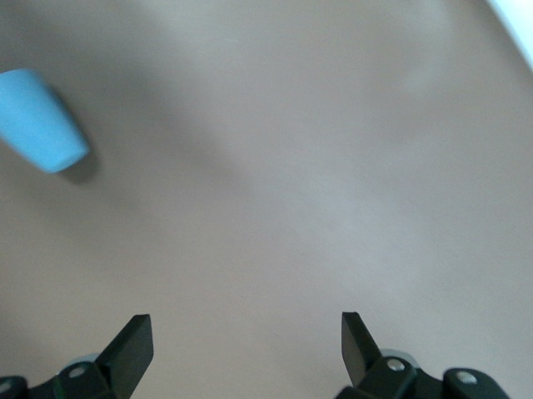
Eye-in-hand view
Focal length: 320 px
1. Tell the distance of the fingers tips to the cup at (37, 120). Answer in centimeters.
34.5
